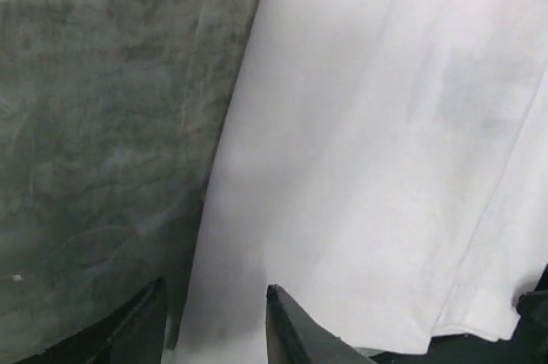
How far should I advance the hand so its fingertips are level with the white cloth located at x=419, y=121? 0.073 m
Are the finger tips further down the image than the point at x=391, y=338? No
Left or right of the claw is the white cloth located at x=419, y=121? Right
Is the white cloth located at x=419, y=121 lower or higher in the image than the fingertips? Higher
